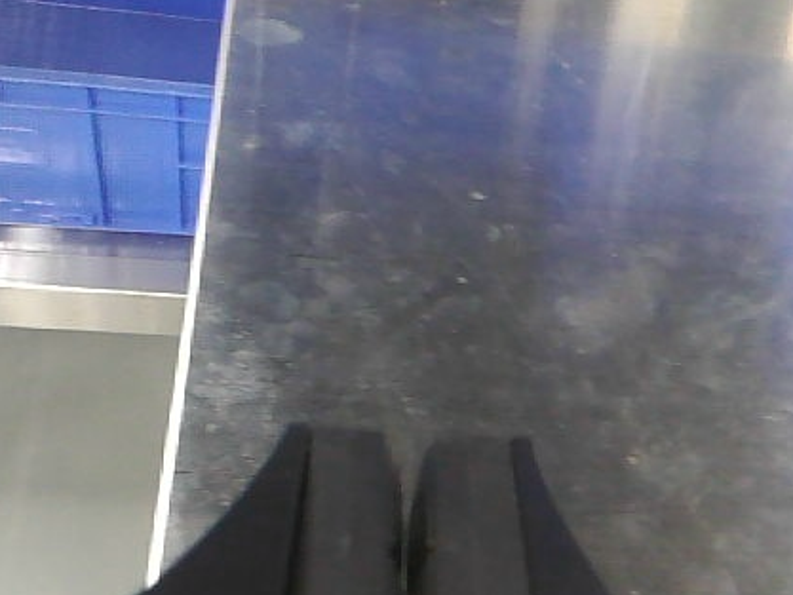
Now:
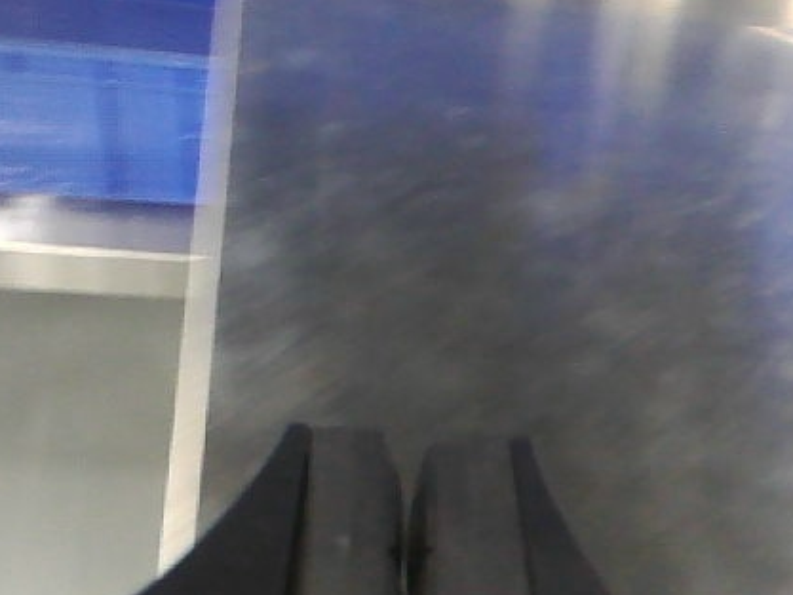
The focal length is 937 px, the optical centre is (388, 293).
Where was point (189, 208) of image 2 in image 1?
[187, 239]
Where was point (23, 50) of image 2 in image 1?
[11, 76]
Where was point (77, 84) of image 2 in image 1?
[68, 111]
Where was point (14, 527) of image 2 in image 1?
out of view
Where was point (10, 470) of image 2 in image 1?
out of view
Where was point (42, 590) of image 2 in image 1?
out of view
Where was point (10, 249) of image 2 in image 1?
out of view
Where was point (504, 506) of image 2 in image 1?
on the gripper
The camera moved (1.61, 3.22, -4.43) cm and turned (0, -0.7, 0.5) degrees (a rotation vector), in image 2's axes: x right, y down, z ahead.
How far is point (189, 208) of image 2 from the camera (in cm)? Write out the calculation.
In image 1: (187, 239)
Lens distortion: small
With the camera's turn undone = (187, 239) rotated by (0, 0.7, -0.5) degrees = (198, 241)
Shift in y = 241 - 208 = 33 px
Pixels from centre = 241 - 293 = -52 px
Depth = (focal length × move down - pixels from centre × move ahead) / shift = (937 × 3.22 - (-52) × (-4.43)) / 33 = (3017.14 - 230.36) / 33 = 2786.78 / 33 = 84.4 cm
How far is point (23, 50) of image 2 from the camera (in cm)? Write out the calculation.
In image 1: (11, 76)
Lens distortion: small
With the camera's turn undone = (11, 76) rotated by (0, 0.7, -0.5) degrees = (22, 80)
Shift in y = 80 - 50 = 30 px
Pixels from centre = 80 - 293 = -213 px
Depth = (focal length × move down - pixels from centre × move ahead) / shift = (937 × 3.22 - (-213) × (-4.43)) / 30 = (3017.14 - 943.59) / 30 = 2073.55 / 30 = 69.1 cm
